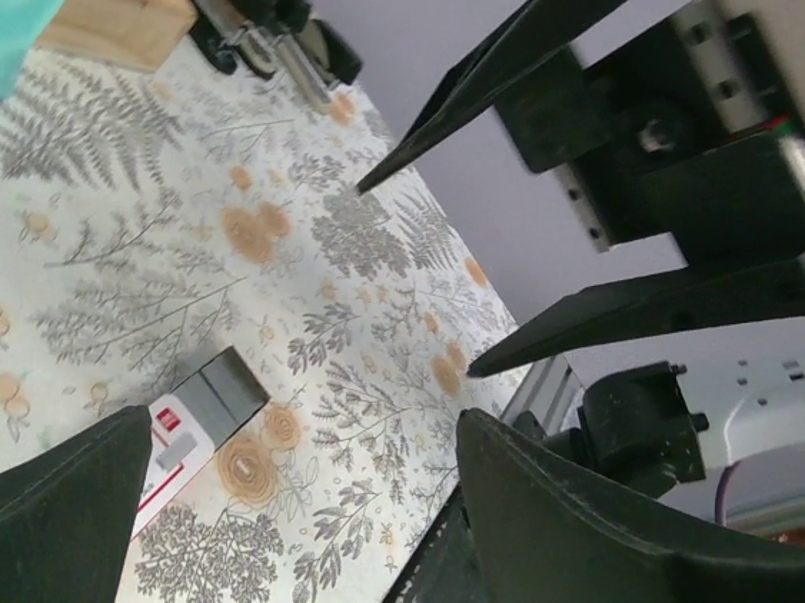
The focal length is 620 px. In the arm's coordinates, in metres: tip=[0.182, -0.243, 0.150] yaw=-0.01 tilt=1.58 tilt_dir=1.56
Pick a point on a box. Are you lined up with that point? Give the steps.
Box: pixel (122, 27)
Where the gripper would land if lowered vertically: (44, 572)
Gap right in the picture ≈ -0.060 m, after correcting for the viewing angle (in raw pixels, the point is right of the landing spot)
Gap up in the picture ≈ 0.315 m
Picture right, in the arm's axes = (cos(yaw), sin(yaw)) = (cos(-0.01), sin(-0.01)) = (1.000, -0.010)
Picture up, in the arm's axes = (-sin(yaw), cos(yaw)) = (0.010, 1.000)
Move = gap right × picture right + gap up × picture up = -0.060 × (1.000, -0.010) + 0.315 × (0.010, 1.000) = (-0.057, 0.316) m
Goal = tip + move = (0.182, -0.243) + (-0.057, 0.316) = (0.125, 0.073) m
Length of the move = √((-0.057)² + 0.316²) = 0.321 m
Lined up (within 0.02 m)? 0.321 ≥ 0.02, so no
